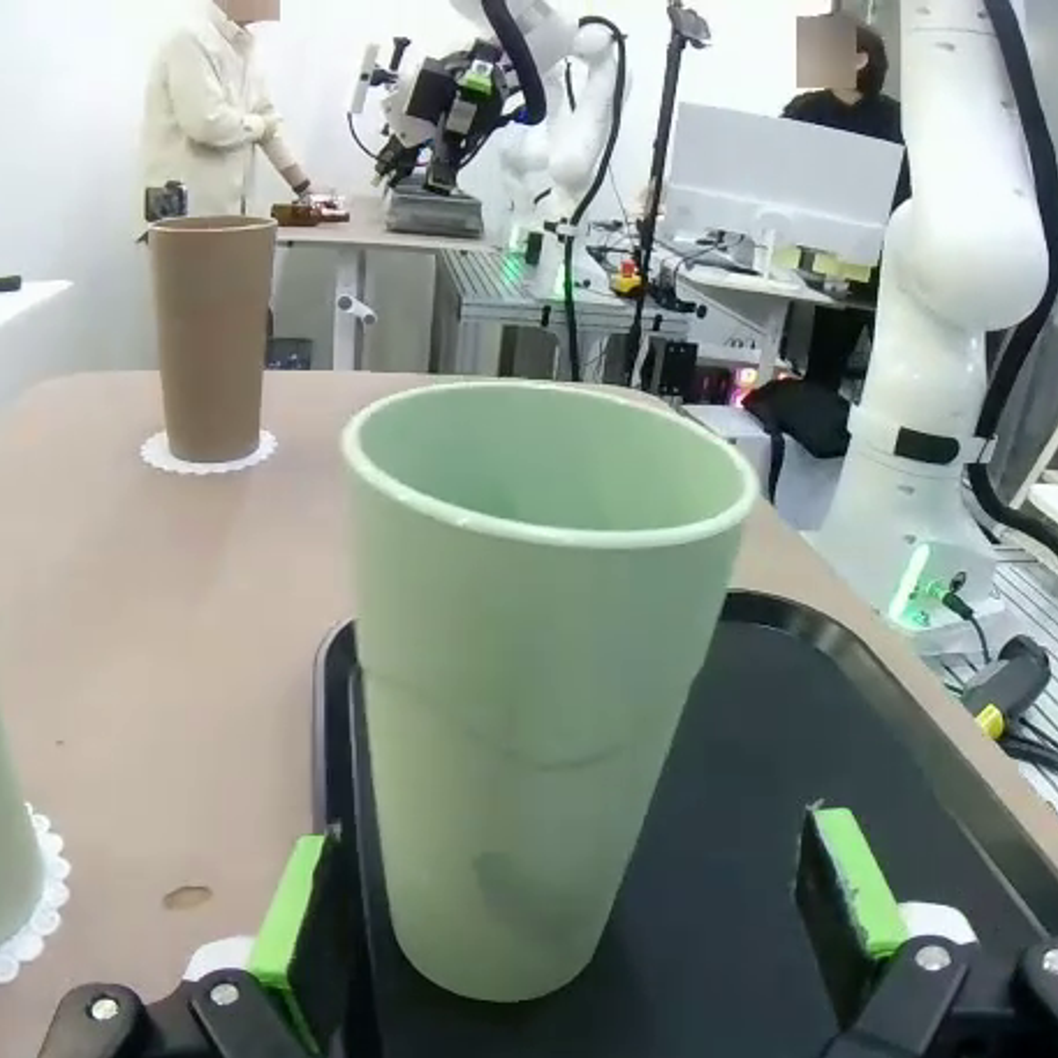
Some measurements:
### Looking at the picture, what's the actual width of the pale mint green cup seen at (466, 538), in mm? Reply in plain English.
Measured across, the pale mint green cup seen at (466, 538) comes to 71 millimeters.

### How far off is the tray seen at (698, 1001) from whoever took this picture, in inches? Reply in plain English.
The tray seen at (698, 1001) appears at a camera distance of 9.0 inches.

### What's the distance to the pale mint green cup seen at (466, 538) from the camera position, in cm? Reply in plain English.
Relative to the camera, the pale mint green cup seen at (466, 538) sits at a depth of 13.9 centimeters.

